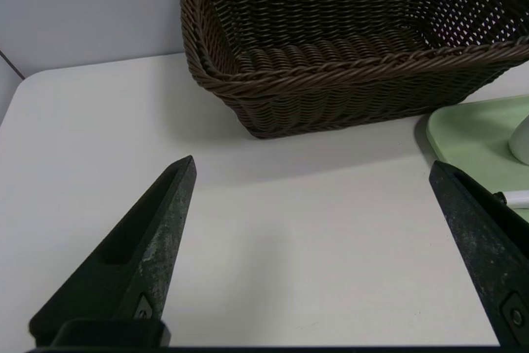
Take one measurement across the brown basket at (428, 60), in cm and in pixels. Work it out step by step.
Real size ~ 25.0 cm
Edges: (189, 69), (508, 69)
Size in the image = 508 - 189 = 319 px
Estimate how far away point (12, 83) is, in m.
0.366
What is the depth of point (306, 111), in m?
0.271
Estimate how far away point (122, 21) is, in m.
0.352
